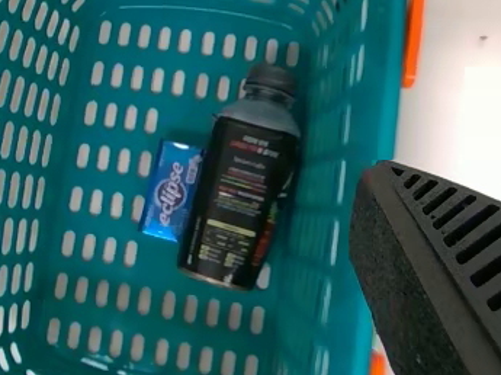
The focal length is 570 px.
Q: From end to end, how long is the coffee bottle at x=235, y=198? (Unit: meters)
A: 0.162 meters
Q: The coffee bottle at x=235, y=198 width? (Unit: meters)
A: 0.068 meters
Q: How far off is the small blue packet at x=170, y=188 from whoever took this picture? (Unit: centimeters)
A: 44.7 centimeters
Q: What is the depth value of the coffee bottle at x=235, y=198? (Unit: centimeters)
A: 39.8 centimeters
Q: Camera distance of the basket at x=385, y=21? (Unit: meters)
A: 0.277 meters
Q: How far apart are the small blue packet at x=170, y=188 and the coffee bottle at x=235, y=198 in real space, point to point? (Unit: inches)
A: 2.7 inches
